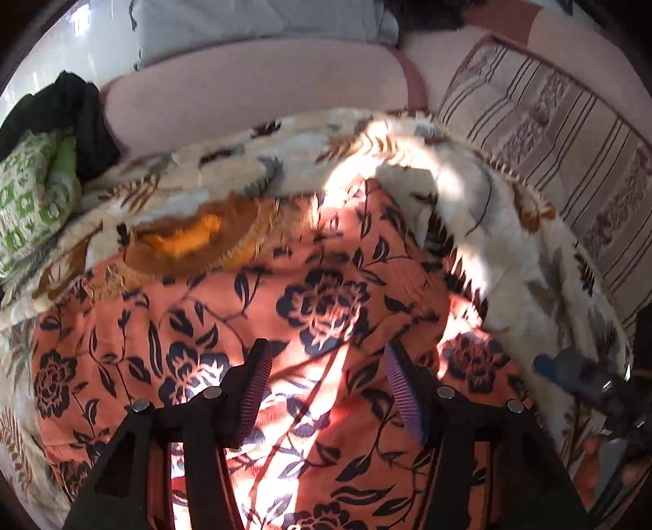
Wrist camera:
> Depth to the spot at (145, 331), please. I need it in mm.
170 millimetres
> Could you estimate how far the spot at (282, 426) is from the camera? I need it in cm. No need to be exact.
14 centimetres
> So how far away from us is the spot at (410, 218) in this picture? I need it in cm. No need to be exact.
29 centimetres
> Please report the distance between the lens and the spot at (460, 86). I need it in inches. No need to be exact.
17 inches
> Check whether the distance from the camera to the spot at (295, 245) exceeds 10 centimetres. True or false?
true
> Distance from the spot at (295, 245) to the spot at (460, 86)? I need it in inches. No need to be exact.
23 inches
